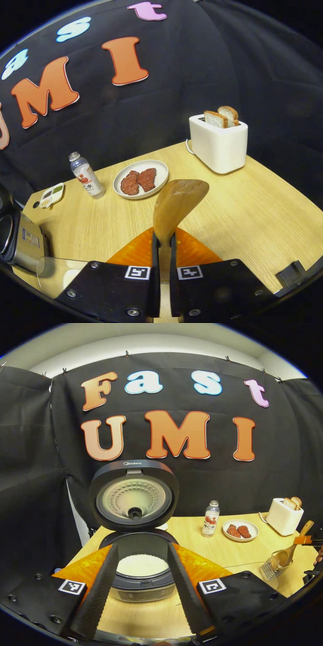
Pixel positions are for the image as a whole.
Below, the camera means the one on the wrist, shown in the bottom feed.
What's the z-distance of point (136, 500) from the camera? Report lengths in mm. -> 366 millimetres.
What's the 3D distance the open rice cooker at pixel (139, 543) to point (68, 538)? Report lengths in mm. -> 867 millimetres.
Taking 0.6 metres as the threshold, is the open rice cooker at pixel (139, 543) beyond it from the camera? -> Nope.
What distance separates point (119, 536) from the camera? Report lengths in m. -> 0.379 metres.
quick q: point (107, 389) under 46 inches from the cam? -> Yep.
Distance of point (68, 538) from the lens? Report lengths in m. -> 0.886 metres.
